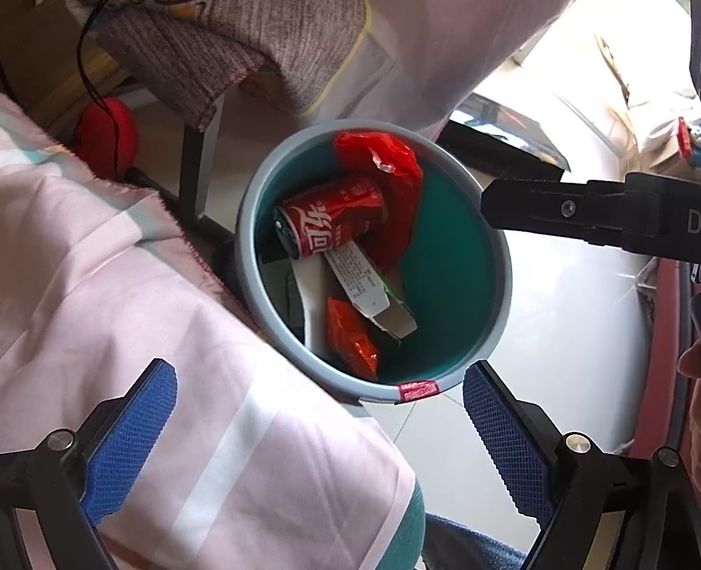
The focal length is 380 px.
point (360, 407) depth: 0.233 metres
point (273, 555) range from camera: 0.132 metres
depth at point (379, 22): 0.355 metres
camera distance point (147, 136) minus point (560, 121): -0.577 metres
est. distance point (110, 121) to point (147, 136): 0.168 metres
